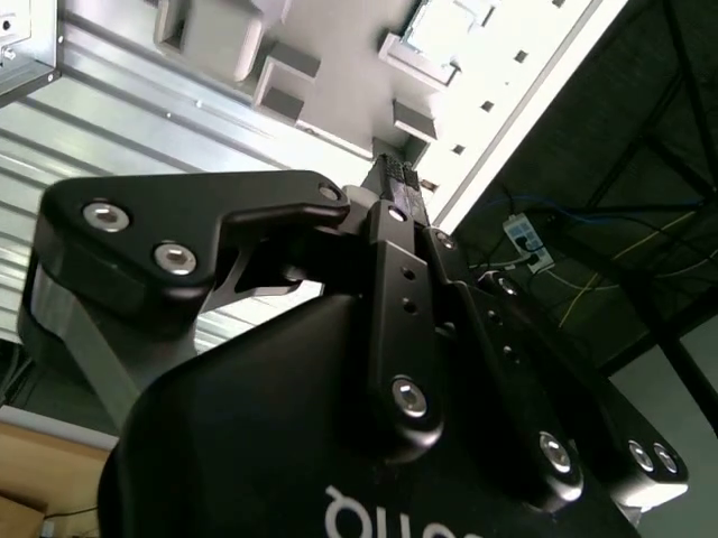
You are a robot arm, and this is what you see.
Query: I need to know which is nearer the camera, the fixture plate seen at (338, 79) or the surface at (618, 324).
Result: fixture plate seen at (338, 79)
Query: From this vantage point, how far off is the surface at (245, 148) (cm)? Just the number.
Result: 37.0
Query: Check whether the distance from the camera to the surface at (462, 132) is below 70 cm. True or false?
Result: true
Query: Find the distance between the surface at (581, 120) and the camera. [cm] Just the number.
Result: 116.7
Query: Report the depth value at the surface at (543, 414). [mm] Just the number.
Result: 82
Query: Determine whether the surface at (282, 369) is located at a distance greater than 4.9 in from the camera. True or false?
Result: false
